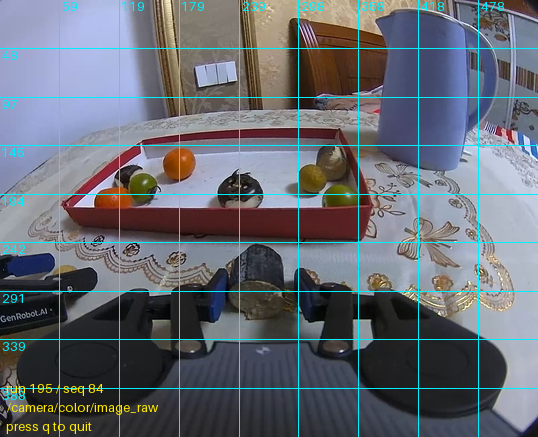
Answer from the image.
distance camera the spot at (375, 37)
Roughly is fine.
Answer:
Roughly 115 cm.
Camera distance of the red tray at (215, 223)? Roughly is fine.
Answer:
Roughly 20 cm.
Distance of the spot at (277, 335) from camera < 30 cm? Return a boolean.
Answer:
True
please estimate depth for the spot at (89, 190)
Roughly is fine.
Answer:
Roughly 27 cm.
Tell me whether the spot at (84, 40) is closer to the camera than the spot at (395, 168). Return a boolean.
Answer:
False
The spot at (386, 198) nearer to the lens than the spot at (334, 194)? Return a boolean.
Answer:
False
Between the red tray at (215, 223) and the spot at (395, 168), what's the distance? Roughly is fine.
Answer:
Roughly 24 cm.
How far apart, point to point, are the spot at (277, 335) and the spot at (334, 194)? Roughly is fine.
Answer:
Roughly 12 cm.
